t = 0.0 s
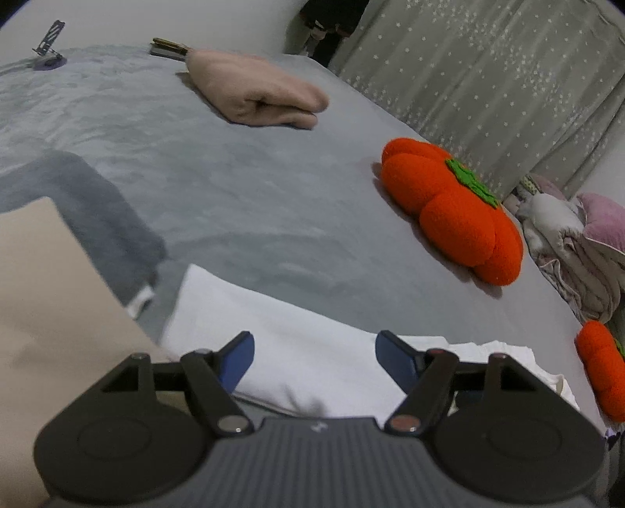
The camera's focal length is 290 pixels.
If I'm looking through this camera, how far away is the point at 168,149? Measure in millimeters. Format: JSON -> {"value_mm": 299}
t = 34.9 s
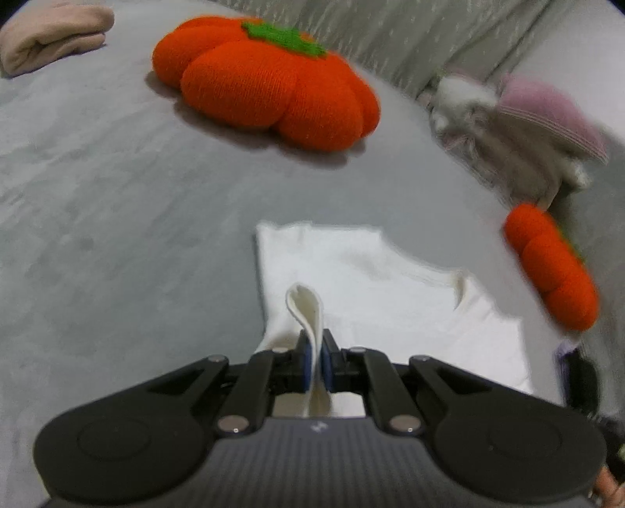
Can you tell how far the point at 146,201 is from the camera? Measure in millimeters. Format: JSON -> {"value_mm": 206}
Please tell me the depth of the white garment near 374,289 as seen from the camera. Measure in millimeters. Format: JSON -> {"value_mm": 272}
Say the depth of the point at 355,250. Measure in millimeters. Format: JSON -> {"value_mm": 279}
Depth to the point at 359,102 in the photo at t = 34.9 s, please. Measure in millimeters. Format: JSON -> {"value_mm": 367}
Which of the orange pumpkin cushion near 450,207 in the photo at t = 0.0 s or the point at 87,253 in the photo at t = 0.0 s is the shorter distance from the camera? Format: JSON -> {"value": "point at 87,253 in the photo at t = 0.0 s"}
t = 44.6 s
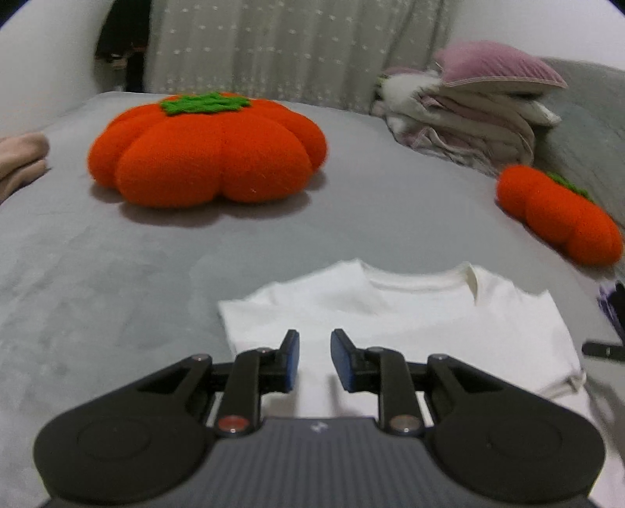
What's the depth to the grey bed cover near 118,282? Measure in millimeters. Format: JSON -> {"value_mm": 217}
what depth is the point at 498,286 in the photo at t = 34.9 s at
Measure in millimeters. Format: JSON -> {"value_mm": 450}
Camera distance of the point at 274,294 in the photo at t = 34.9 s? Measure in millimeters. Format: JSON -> {"value_mm": 210}
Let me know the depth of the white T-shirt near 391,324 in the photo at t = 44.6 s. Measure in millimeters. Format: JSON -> {"value_mm": 237}
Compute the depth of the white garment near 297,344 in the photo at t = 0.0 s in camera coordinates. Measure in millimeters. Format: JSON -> {"value_mm": 219}
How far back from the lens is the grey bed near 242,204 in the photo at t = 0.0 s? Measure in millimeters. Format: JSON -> {"value_mm": 298}
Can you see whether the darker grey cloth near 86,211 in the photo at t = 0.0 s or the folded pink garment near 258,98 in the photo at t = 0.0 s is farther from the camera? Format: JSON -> {"value": "folded pink garment"}
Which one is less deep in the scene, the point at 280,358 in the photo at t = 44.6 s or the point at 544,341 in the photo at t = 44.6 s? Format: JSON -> {"value": "point at 280,358 in the photo at t = 44.6 s"}
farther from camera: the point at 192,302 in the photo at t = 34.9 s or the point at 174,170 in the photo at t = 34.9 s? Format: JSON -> {"value": "point at 174,170 in the photo at t = 34.9 s"}
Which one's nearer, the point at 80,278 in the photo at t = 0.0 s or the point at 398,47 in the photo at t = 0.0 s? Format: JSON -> {"value": "point at 80,278 in the photo at t = 0.0 s"}
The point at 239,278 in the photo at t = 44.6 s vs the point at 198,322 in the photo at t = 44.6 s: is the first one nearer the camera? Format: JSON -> {"value": false}
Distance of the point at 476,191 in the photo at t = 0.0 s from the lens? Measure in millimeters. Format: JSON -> {"value_mm": 489}
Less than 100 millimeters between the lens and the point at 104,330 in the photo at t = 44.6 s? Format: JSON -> {"value": false}
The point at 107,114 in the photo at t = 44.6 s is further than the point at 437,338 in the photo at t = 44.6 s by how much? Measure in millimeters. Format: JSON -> {"value_mm": 457}
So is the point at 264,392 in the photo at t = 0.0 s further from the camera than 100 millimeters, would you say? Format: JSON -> {"value": true}
